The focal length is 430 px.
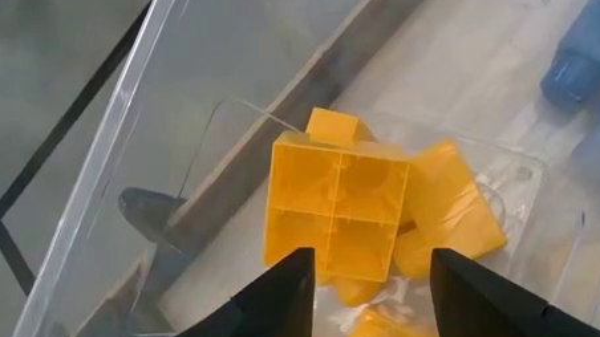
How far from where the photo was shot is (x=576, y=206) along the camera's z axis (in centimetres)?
23.2

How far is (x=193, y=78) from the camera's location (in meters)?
0.261

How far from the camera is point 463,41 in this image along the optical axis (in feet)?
0.909

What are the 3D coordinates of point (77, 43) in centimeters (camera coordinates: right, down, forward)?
(-87.4, -49.2, 175.9)

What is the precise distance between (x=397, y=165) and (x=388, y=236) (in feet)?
0.118

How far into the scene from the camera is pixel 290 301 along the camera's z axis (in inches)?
2.89

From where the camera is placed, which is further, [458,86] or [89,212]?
[458,86]

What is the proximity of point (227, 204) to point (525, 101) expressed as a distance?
8.21 inches

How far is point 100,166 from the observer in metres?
0.184

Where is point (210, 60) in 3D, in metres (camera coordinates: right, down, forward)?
(-0.054, -0.065, 0.269)

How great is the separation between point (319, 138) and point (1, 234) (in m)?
1.901

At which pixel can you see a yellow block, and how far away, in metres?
(337,208), 0.207 metres

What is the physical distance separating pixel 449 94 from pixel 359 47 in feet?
0.229

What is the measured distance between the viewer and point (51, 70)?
1787mm

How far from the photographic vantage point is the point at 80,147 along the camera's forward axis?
5.327ft

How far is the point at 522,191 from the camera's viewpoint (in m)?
0.244

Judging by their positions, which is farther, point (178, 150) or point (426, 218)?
point (178, 150)

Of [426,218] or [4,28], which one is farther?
[4,28]
